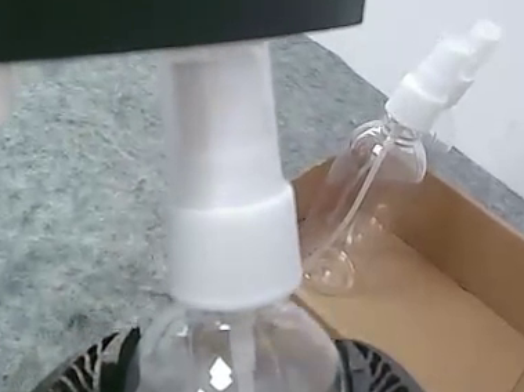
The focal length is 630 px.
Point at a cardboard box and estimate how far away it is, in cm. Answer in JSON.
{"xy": [485, 320], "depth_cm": 35.7}
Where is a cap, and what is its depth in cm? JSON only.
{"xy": [234, 249], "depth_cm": 8.8}
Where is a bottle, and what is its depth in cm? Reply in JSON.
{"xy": [385, 155], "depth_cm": 30.4}
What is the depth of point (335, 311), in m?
0.329
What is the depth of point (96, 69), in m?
0.439
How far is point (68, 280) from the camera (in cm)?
30.4
